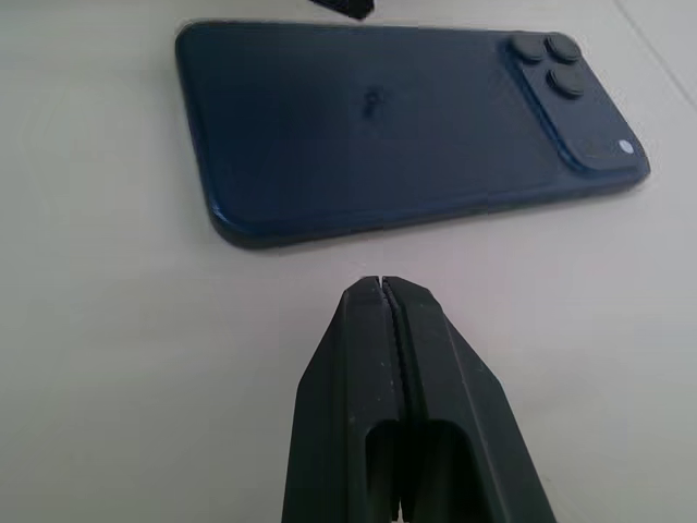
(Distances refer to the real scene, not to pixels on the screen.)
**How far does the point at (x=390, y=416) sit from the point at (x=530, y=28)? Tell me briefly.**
Roughly 23.1 cm.

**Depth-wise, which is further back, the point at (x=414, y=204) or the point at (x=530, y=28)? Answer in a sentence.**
That's the point at (x=530, y=28).

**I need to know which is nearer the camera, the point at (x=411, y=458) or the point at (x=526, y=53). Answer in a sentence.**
The point at (x=411, y=458) is in front.

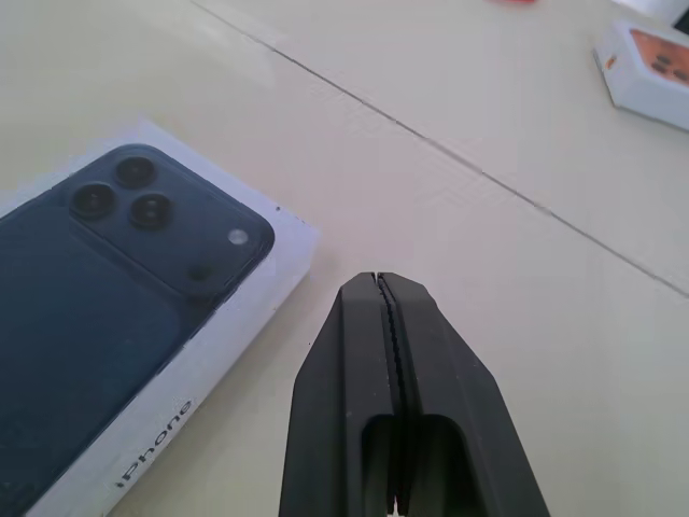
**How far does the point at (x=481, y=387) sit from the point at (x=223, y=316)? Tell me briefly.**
Roughly 9.3 cm.

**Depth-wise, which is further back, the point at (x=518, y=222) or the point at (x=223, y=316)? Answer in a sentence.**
That's the point at (x=518, y=222).

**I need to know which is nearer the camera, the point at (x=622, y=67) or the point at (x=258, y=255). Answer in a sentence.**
The point at (x=258, y=255) is in front.

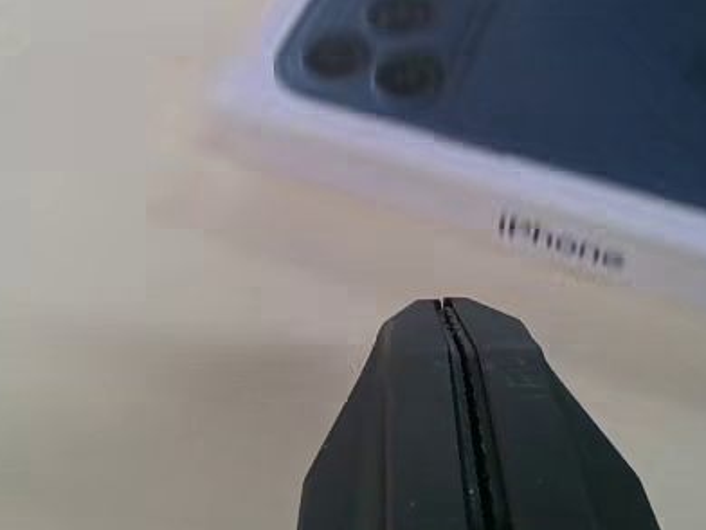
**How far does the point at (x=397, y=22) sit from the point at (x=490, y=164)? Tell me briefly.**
Roughly 4.1 cm.

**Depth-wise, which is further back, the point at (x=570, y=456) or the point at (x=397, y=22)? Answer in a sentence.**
That's the point at (x=397, y=22).

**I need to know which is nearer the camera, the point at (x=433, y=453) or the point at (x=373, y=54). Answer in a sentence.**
The point at (x=433, y=453) is in front.

